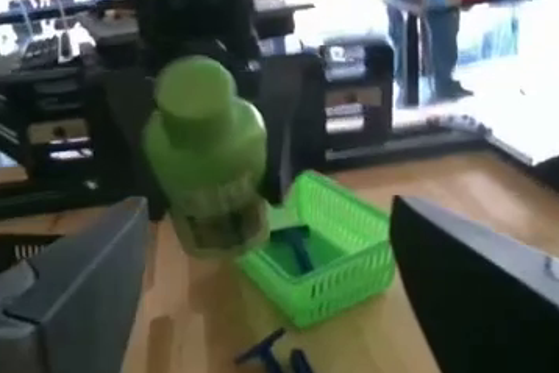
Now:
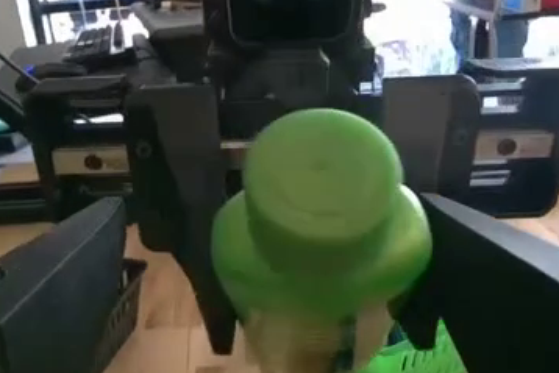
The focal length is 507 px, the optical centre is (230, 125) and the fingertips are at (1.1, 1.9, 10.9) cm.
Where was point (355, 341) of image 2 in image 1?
[235, 202]
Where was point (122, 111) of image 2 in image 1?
[80, 93]
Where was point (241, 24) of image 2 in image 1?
[163, 25]
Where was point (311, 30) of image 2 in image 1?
[211, 27]
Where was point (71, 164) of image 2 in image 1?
[42, 134]
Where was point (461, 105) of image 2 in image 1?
[311, 68]
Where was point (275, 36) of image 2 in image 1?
[187, 33]
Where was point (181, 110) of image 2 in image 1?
[125, 86]
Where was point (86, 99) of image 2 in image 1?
[51, 85]
